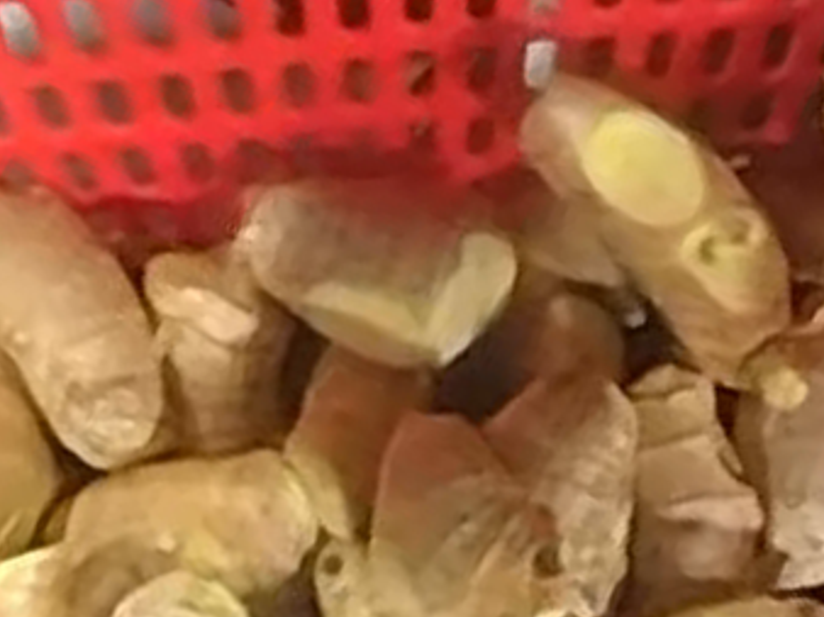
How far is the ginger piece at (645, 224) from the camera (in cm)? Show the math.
Endpoints: (552, 74), (775, 341)
True size ≈ 6.4 cm
Apparent size = sqrt((775 - 552)^2 + (341 - 74)^2) = 348 px
Focal length ≈ 1930 px
Depth = focal length * true size / apparent size = 1930 * 6.4 / 348 = 35.5 cm
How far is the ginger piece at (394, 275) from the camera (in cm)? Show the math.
Endpoints: (242, 218), (503, 309)
True size ≈ 5.5 cm
Apparent size = sqrt((503 - 242)^2 + (309 - 218)^2) = 276 px
Depth = focal length * true size / apparent size = 1930 * 5.5 / 276 = 38.5 cm
